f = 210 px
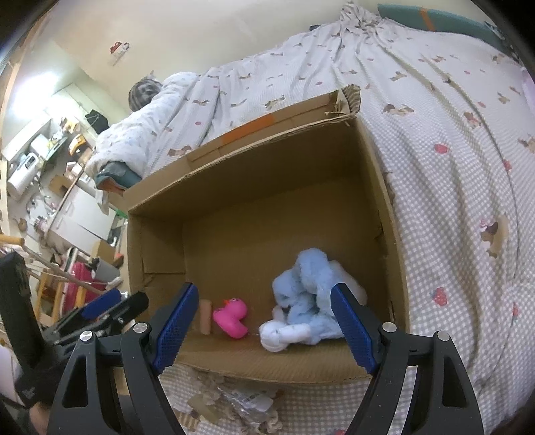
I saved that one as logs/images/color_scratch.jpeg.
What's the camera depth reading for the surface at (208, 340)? ~9.4 inches
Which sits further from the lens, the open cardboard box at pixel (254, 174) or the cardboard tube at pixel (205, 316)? the cardboard tube
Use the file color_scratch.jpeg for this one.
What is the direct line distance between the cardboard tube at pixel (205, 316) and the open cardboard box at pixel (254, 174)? ~8.0 inches
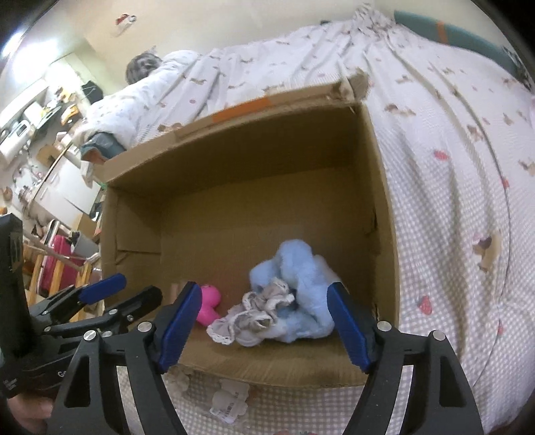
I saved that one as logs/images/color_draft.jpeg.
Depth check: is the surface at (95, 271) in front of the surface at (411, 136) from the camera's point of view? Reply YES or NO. NO
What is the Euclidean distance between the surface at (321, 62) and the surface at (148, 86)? ~25.8 inches
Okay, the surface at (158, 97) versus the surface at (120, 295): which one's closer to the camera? the surface at (120, 295)
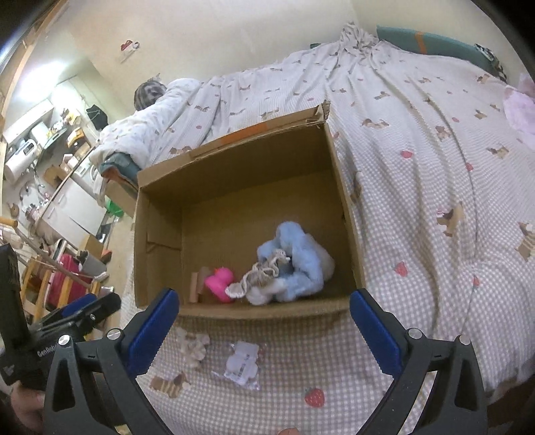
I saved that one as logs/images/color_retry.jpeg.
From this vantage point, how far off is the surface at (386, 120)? ~14.0 inches
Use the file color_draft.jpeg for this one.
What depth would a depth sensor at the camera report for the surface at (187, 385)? ~7.3 inches
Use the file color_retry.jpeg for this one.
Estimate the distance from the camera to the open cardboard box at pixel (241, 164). ~10.2 inches
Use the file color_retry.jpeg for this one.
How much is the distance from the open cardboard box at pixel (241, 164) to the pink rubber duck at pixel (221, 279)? ~6.3 inches
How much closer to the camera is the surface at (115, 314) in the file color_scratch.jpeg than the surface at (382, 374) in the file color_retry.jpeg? 1.0 inches
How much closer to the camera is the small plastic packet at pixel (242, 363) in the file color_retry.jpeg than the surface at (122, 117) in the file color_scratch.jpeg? 85.0 inches
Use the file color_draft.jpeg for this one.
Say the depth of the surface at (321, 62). ~19.7 inches
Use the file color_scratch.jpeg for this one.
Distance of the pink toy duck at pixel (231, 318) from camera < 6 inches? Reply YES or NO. NO
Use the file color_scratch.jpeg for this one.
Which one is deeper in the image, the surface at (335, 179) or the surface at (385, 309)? the surface at (335, 179)
